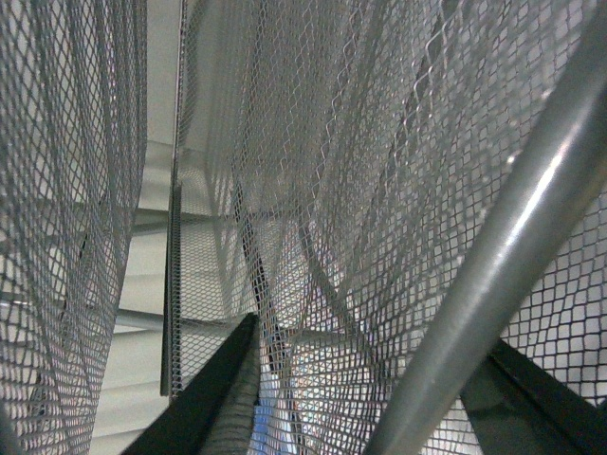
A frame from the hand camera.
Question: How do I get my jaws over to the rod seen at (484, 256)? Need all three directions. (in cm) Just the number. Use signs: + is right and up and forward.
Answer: +2.8, +2.8, -1.3

